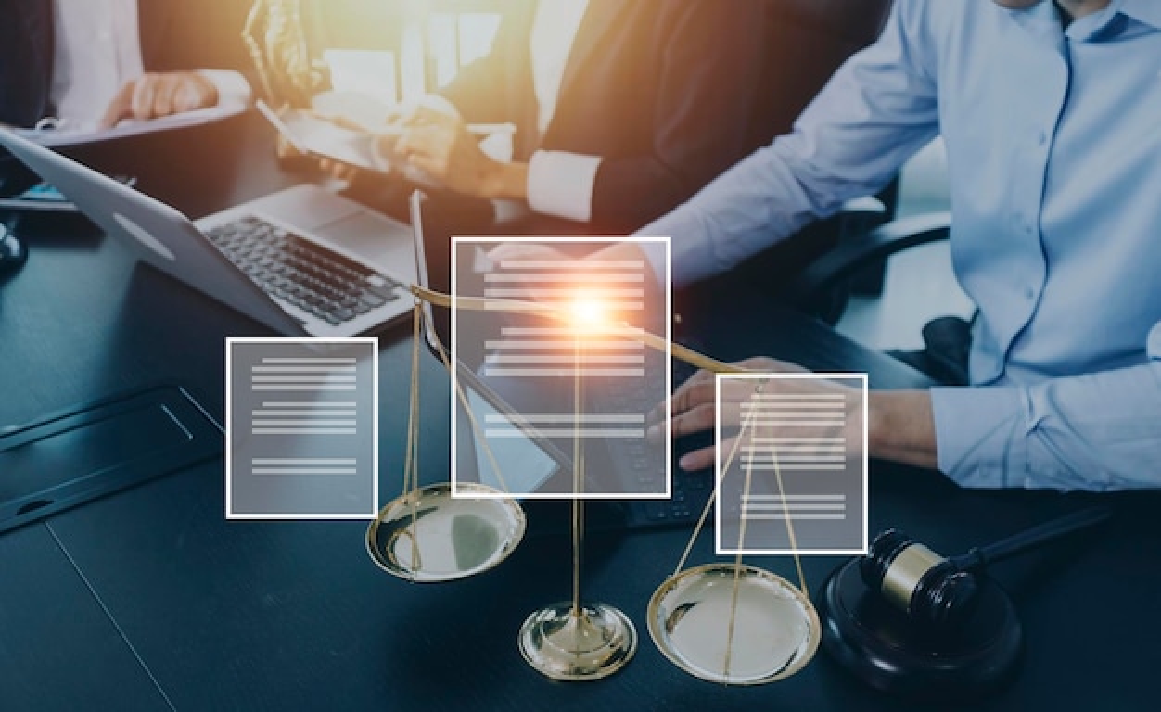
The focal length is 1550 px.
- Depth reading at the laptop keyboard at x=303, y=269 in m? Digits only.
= 1.3
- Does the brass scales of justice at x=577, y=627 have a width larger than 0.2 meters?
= yes
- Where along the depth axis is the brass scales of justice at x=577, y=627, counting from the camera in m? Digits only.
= 1.0
